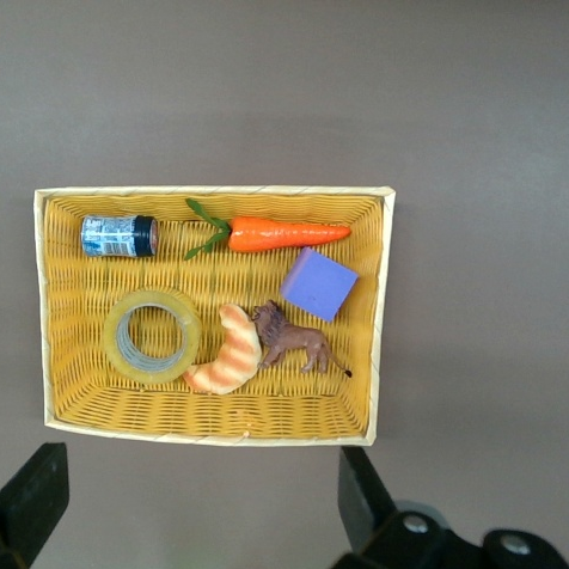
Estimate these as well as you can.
Seen from the wrist camera, if a straight sideways move brings the gripper against the tape, which side of the tape, left or right, stays untouched?
left
If the croissant were slid straight toward the tape, would it move left or right across the image?
left
